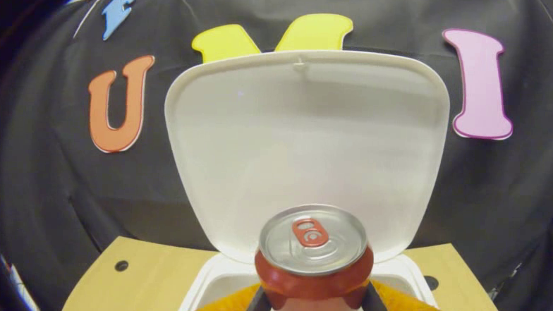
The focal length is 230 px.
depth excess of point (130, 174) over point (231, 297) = 0.461 m
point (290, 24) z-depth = 0.407 m
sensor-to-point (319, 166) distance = 0.152 m
